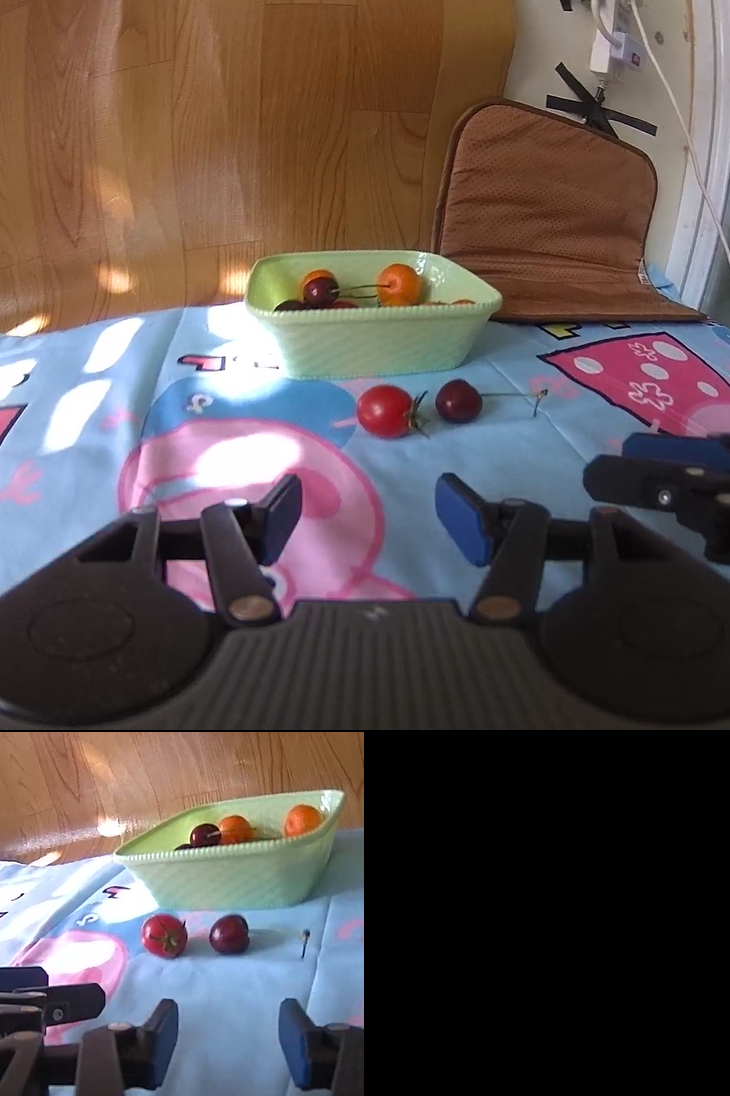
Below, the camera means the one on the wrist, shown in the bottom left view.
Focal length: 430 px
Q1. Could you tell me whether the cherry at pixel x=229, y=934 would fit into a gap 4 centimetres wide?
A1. Yes.

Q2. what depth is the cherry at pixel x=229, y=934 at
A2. 0.255 metres.

